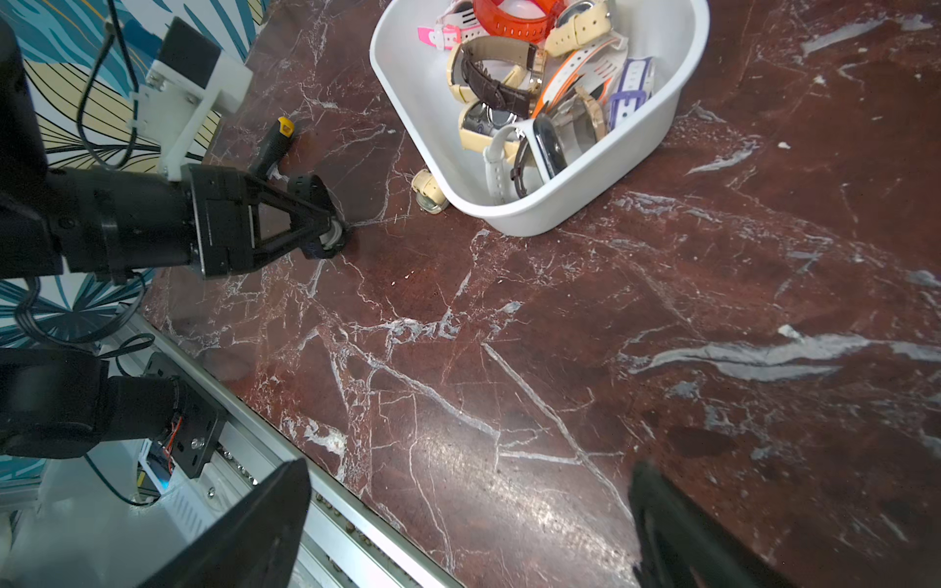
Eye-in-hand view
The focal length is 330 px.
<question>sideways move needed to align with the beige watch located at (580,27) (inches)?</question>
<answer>Right: 2.8 in.</answer>
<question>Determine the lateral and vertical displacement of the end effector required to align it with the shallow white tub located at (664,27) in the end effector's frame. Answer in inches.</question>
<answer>Right: 4.6 in and up: 5.1 in.</answer>
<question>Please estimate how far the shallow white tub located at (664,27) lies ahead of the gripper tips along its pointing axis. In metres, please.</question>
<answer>About 0.174 m.</answer>
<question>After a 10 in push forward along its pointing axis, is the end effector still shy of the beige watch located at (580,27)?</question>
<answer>No.</answer>
